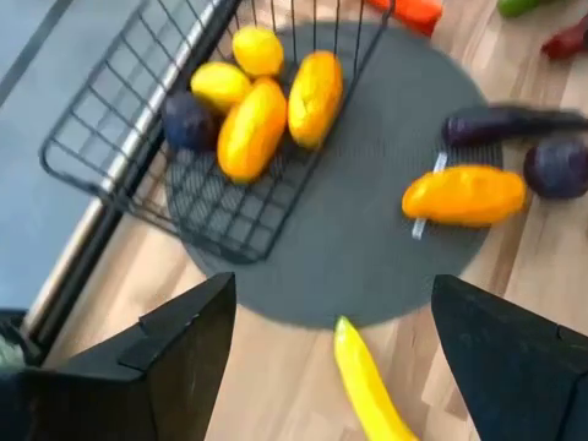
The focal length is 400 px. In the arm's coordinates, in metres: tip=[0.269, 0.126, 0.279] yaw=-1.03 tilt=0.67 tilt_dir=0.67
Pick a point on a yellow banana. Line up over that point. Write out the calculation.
Yellow banana: pixel (371, 380)
Going straight down, the gripper lands at: (349, 336)
Offset right in the image ≈ 0.018 m
Offset up in the image ≈ -0.038 m
Image right, in the arm's axes = (cos(yaw), sin(yaw)) = (cos(-1.03), sin(-1.03)) = (0.515, -0.857)
Image up, in the arm's axes = (-sin(yaw), cos(yaw)) = (0.857, 0.515)
Move = offset right × image right + offset up × image up = 0.018 × (0.515, -0.857) + (-0.038) × (0.857, 0.515) = (-0.023, -0.035) m
Goal = tip + move = (0.269, 0.126) + (-0.023, -0.035) = (0.246, 0.091) m
Length of the move = √((-0.023)² + (-0.035)²) = 0.042 m
Lined up to begin with (within 0.02 m)? 0.042 ≥ 0.02, so no
